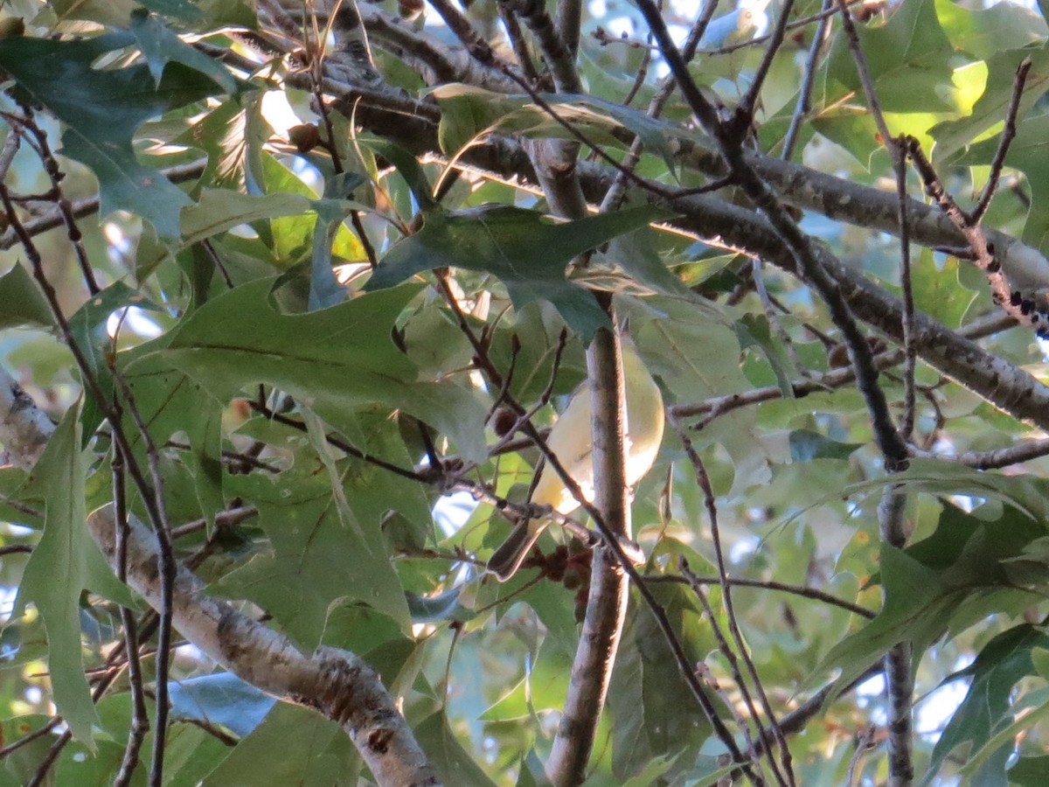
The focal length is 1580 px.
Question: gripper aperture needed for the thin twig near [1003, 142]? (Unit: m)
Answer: The true width of the thin twig near [1003, 142] is 0.004 m.

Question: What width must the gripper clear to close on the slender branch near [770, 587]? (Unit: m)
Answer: Edge to edge, the slender branch near [770, 587] spans 0.004 m.

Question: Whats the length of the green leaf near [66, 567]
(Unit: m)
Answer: At its longest, the green leaf near [66, 567] measures roughly 0.118 m.

